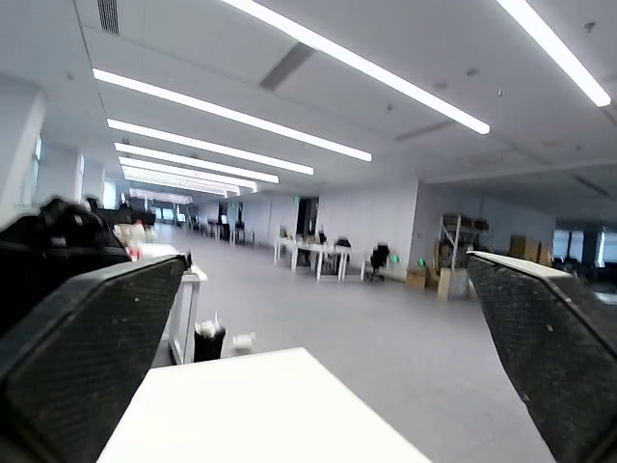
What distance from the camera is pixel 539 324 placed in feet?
0.21

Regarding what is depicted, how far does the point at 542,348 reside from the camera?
0.06 metres

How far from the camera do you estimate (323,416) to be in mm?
602

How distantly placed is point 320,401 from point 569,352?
67.4 centimetres

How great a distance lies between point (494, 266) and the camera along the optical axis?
0.272 ft

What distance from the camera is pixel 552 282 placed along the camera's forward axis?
0.06 m

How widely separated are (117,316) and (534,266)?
0.10 metres

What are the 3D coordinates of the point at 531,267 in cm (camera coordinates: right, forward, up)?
(5.1, 7.1, -0.5)

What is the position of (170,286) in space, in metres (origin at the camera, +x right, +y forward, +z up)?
(-0.045, 0.088, -0.013)

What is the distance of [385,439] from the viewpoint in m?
0.55

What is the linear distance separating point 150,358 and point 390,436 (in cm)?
60.7

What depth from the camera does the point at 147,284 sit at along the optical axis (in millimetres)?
78

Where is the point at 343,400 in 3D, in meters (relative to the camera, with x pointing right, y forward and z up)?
(0.051, 0.657, -0.348)

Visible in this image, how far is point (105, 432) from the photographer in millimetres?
61

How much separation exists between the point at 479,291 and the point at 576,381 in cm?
3.6

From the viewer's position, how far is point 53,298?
5.7cm

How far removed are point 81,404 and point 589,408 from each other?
9.3cm
